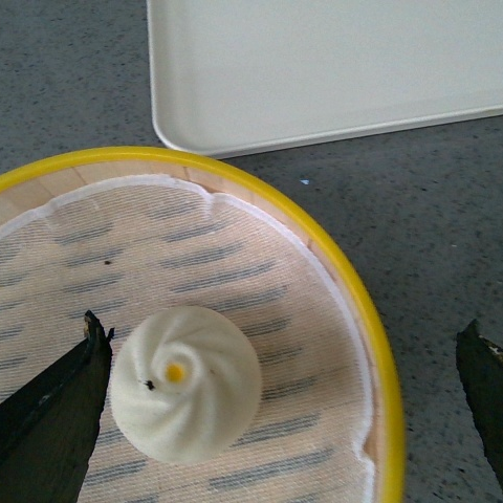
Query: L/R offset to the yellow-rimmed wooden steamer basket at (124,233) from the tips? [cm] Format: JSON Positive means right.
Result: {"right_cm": -6.6}
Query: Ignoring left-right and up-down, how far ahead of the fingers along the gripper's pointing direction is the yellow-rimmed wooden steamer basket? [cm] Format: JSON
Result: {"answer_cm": 10.6}
